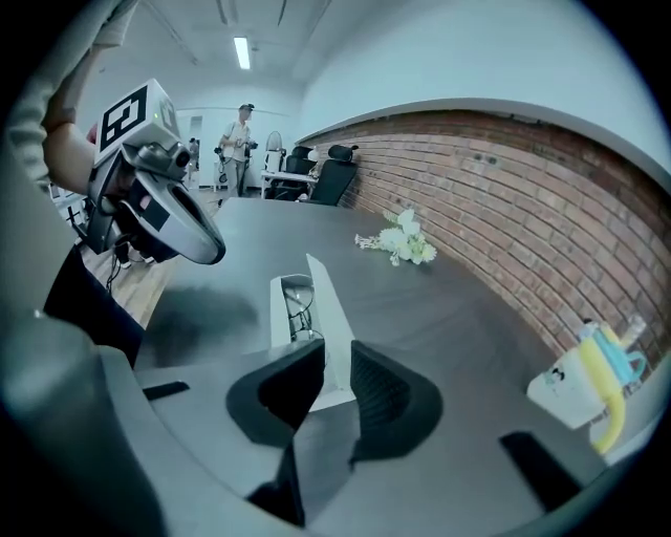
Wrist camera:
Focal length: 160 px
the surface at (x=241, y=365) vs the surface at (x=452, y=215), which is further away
The surface at (x=452, y=215)
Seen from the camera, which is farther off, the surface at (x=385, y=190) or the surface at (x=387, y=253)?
The surface at (x=385, y=190)
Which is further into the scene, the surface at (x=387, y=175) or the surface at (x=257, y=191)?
The surface at (x=257, y=191)
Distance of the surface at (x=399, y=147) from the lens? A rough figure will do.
849 mm
